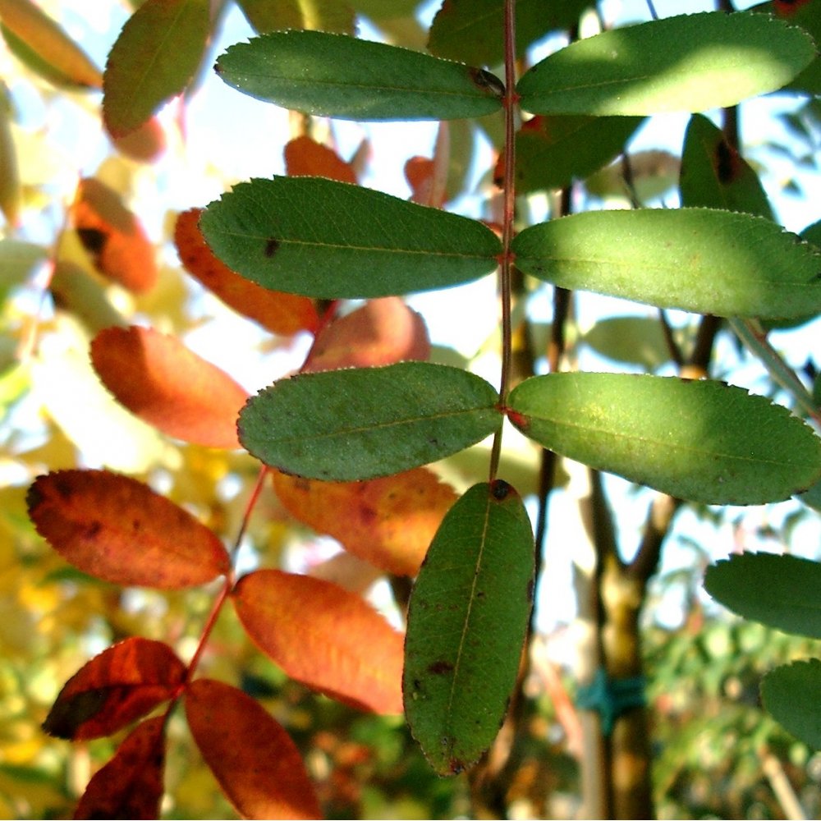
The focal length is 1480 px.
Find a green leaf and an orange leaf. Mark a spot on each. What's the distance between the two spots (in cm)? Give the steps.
Green leaf: at (342, 240), depth ≈ 24.9 cm
Orange leaf: at (123, 531), depth ≈ 28.1 cm
Offset in the image plane ≈ 6.7 cm
Depth offset = 28.1 − 24.9 = 3.2 cm
Straight-line distance = √(offset in the image plane² + depth offset²) = √(6.7² + 3.2²) = 7.4 cm
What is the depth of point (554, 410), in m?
0.246
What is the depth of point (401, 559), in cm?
28.6
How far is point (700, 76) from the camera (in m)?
0.254
